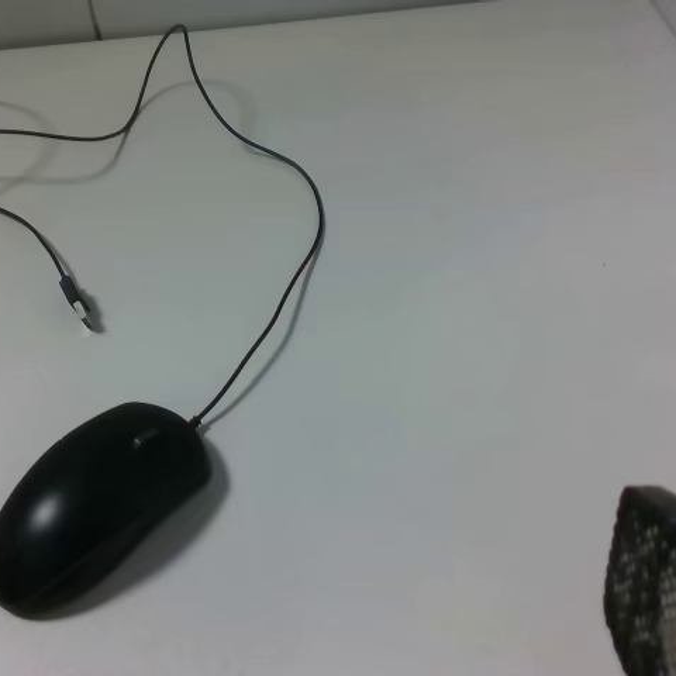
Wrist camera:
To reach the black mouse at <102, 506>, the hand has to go left.
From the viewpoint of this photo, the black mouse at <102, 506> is 36.8 cm away.
